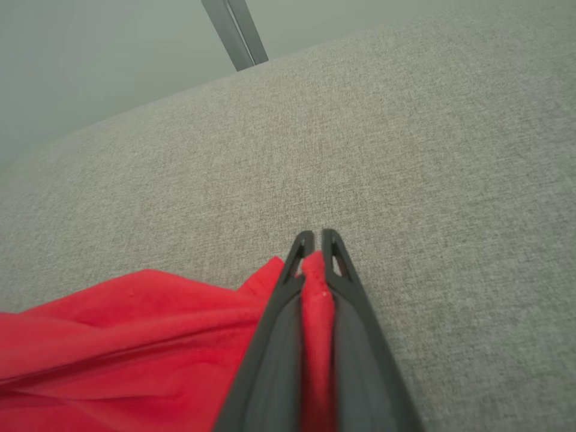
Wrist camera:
What's the camera depth reading for pixel (383, 164) in mm? No need to be exact.
163 millimeters, roughly.
Guess how far pixel (437, 258) is from the lens. I need it in mm. No need to be exact.
It's roughly 124 millimeters from the lens.
Pixel (404, 239) vs pixel (382, 54): is the first one nearer the camera? Write 1 for yes and 0 for no.
1
Give me the depth of pixel (186, 87). I need it in mm. No need to be exact.
The camera is 633 millimeters from pixel (186, 87).
what is distance between pixel (251, 46) and pixel (382, 54)
I need it in mm. No need to be exact.
About 421 millimeters.
